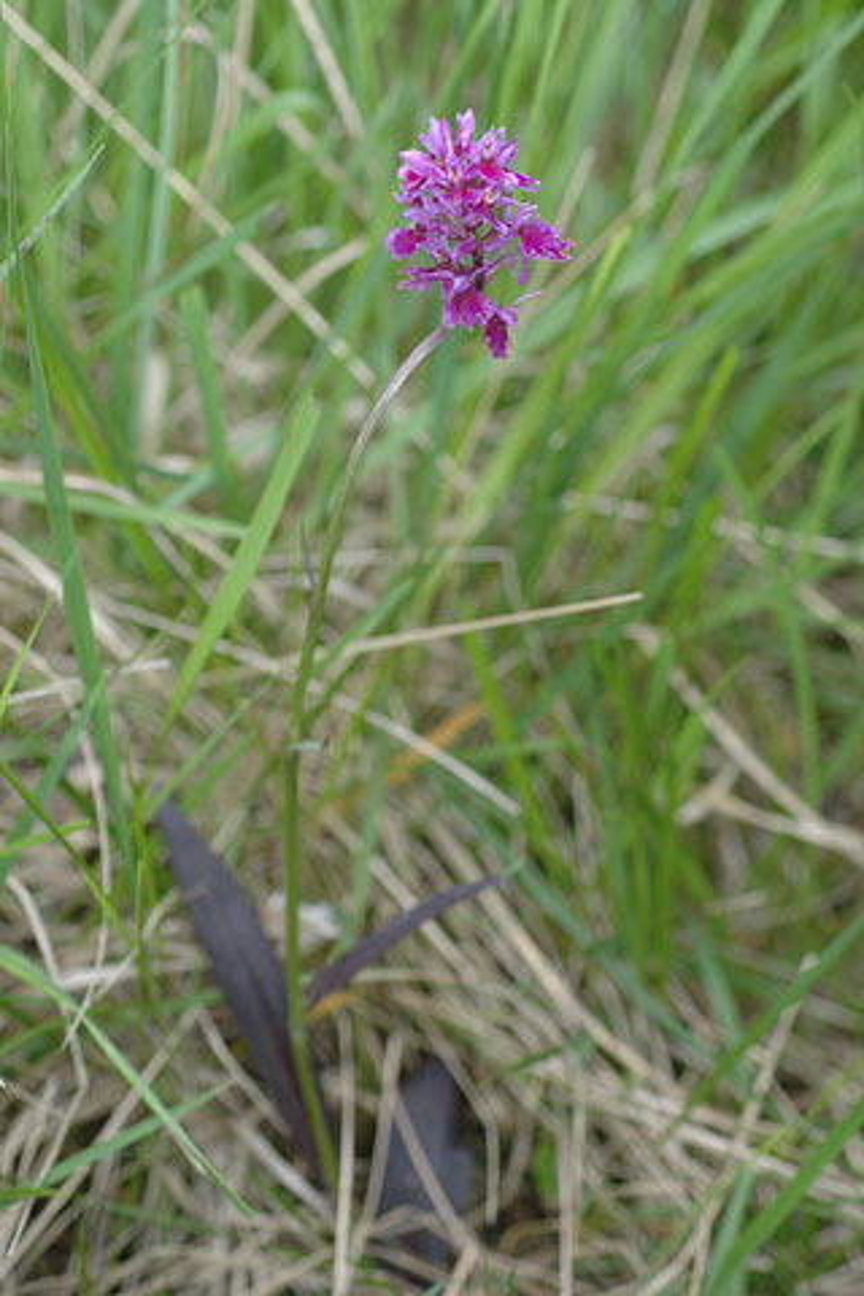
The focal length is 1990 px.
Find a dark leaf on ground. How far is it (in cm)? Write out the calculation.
Position in the image: (238, 965)
Edge pixels: (168, 800), (317, 1170)
Span in pixels = √((317 − 168)² + (1170 − 800)²) = 399 px
Real span ≈ 8.0 cm
Distance from the camera = focal length × real span / span in pixels = 1990 × 8.0 / 399 = 39.9 cm
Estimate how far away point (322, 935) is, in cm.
44.5
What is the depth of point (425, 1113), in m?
0.435
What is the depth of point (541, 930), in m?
0.456
